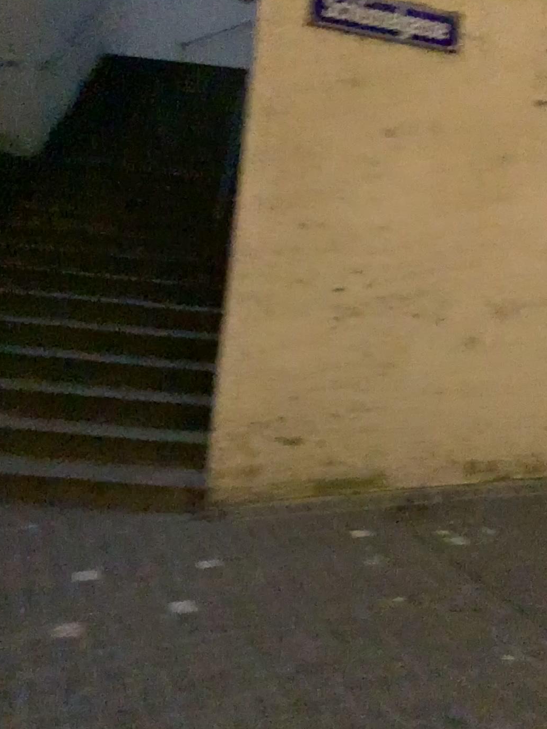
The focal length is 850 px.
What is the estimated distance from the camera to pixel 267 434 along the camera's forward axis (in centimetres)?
459

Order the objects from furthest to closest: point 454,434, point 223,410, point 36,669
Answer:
point 454,434 > point 223,410 > point 36,669

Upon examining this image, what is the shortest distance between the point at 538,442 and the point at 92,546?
2643 millimetres

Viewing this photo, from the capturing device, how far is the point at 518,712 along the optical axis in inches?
106

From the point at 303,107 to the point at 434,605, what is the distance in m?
2.62

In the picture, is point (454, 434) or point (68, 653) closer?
point (68, 653)

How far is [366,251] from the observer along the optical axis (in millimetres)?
4669

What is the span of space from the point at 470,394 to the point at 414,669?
7.17ft

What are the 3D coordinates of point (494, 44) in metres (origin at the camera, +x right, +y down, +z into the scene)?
(1.23, -1.78, 4.70)

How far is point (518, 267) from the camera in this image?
4.86 meters

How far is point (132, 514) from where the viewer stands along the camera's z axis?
4392 mm

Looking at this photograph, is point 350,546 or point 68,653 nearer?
point 68,653

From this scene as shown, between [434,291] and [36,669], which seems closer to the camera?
[36,669]

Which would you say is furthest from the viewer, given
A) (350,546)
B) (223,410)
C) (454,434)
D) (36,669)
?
(454,434)

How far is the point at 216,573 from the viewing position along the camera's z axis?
12.0 feet

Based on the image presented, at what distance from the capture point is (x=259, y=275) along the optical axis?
4.52m

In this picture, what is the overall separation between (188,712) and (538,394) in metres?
3.07

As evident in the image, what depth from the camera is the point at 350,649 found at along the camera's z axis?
121 inches

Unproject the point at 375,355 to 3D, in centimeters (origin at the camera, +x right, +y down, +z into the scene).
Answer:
(57, -5, 472)

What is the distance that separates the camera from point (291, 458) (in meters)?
4.62

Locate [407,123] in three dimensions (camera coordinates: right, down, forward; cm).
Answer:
(74, -133, 468)

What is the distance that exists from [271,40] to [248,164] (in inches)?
26.3

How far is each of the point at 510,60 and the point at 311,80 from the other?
1.15 m
